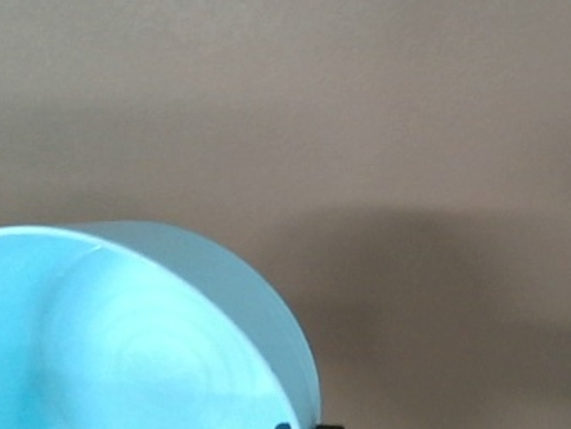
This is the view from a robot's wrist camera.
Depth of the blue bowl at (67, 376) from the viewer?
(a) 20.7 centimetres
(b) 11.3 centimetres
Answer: (a)
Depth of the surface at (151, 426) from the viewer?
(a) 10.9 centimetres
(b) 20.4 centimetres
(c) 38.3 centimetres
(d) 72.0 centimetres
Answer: (b)
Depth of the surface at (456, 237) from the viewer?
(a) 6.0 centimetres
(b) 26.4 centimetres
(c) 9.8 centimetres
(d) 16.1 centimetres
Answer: (b)
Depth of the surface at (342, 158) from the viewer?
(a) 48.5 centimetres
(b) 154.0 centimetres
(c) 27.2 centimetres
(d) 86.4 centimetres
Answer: (c)
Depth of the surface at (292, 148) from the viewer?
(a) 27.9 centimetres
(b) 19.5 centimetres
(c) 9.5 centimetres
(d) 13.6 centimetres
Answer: (a)
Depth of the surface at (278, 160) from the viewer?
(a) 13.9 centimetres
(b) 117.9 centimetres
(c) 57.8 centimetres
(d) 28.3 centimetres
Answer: (d)
